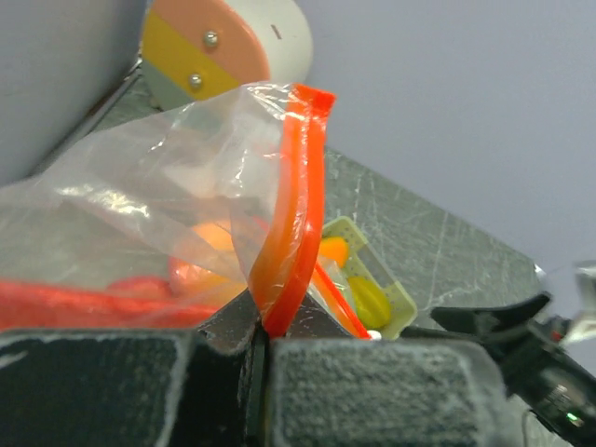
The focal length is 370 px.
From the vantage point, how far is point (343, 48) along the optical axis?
0.671 meters

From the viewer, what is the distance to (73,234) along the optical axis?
0.610 ft

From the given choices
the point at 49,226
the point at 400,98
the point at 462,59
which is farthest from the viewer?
the point at 400,98

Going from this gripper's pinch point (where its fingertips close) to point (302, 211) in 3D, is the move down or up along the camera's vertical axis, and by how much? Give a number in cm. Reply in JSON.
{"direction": "up", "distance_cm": 2.1}

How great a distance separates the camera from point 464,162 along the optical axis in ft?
2.680

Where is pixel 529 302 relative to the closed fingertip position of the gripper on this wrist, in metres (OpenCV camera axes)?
(0.236, 0.059, 0.219)

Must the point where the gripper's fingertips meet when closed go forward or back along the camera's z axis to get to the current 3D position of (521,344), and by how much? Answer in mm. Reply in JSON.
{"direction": "forward", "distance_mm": 134}

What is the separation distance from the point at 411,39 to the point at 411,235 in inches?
15.89

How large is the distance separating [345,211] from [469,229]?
0.404 meters

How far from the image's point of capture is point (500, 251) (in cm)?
97.1

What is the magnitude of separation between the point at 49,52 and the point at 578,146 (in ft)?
3.009

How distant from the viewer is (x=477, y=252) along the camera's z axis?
0.917 m

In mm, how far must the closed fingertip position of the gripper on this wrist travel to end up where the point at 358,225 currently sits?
630

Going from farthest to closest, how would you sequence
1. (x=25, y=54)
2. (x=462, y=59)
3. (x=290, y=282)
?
(x=462, y=59) > (x=25, y=54) > (x=290, y=282)

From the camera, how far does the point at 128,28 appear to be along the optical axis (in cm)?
62.9

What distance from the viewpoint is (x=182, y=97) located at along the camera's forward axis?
0.598 m

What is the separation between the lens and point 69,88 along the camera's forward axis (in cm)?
51.9

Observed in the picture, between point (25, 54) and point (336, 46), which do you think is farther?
point (336, 46)

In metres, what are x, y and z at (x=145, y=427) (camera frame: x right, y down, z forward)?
(-0.013, 0.017, 0.031)

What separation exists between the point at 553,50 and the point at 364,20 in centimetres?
31.9

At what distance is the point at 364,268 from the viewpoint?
64.1 centimetres

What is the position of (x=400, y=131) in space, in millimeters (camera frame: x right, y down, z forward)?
(224, -203, 786)

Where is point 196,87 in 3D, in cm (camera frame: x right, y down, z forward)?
(-15.9, -21.9, 57.1)

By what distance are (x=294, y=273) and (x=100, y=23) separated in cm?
62.1

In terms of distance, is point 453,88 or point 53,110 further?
point 453,88

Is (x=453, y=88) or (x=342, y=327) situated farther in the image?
(x=453, y=88)
